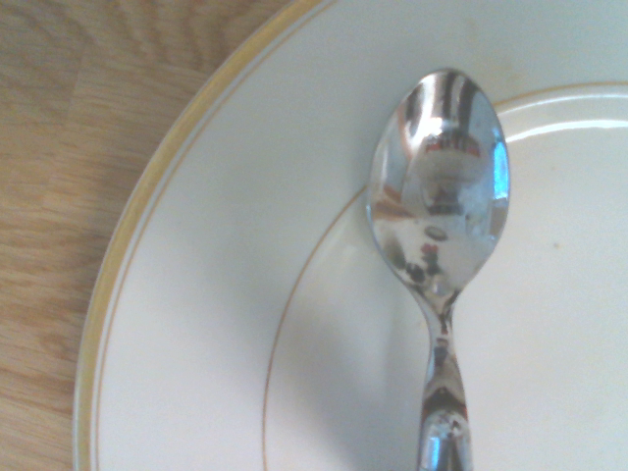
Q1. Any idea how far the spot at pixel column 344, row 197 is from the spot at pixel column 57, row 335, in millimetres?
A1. I get 88 millimetres.

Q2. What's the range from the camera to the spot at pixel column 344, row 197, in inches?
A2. Depth: 5.9 inches.

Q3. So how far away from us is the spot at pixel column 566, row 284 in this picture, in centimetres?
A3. It's 15.3 centimetres away.

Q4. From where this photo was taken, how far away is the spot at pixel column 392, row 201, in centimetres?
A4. Estimated at 13.9 centimetres.

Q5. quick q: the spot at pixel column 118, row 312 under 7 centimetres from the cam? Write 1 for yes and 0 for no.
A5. 0

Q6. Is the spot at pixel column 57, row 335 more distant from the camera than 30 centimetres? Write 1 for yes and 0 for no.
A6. 0

